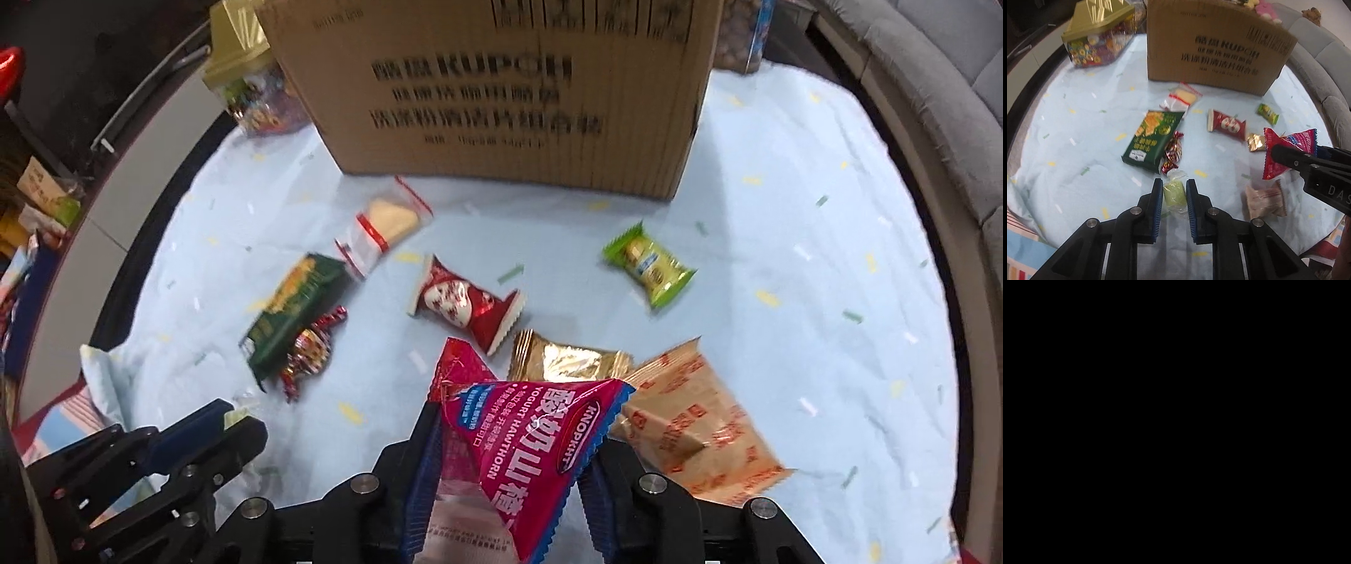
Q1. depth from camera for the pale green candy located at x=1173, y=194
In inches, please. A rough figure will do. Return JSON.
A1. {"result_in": 4}

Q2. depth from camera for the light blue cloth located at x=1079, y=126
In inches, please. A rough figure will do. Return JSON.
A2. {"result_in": 7}

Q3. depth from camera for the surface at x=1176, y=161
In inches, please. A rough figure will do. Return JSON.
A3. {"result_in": 7}

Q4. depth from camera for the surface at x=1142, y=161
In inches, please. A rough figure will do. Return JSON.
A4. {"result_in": 6}

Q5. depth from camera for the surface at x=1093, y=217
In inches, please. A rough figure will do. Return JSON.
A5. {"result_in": 5}

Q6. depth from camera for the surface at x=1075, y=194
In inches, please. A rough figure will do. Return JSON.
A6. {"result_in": 6}

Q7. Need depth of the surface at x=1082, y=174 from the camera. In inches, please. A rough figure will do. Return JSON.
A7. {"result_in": 6}

